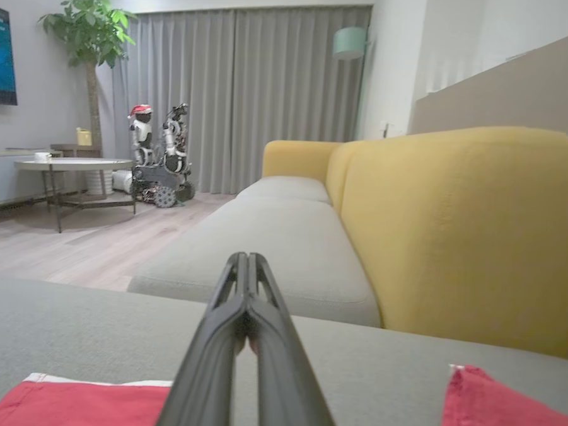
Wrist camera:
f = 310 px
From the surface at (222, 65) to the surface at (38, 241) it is 2.8 m.
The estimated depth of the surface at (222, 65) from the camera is 3.6 m.
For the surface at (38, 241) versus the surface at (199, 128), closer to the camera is the surface at (38, 241).
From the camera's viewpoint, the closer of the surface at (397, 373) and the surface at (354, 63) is the surface at (397, 373).
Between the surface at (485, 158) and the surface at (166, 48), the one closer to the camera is the surface at (485, 158).
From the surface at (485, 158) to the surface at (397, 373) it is 0.4 m.
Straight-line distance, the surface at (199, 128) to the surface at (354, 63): 1.8 m.
